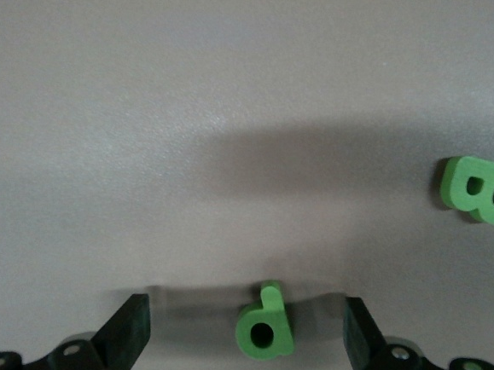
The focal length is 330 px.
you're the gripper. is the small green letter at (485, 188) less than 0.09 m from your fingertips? No
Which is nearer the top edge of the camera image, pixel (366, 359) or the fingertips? The fingertips
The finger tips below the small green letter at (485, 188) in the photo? Yes
